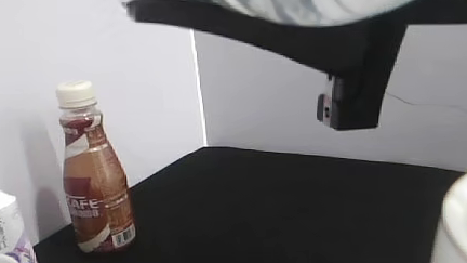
teleop here, will the small brown coffee bottle fit between the pads at 2.6 cm open?

nope

Compute the real length of the small brown coffee bottle. Give it in centimetres. Number only.

15.9

How far off is the small brown coffee bottle from whoever took this picture in centimetres? Number only.

49.5

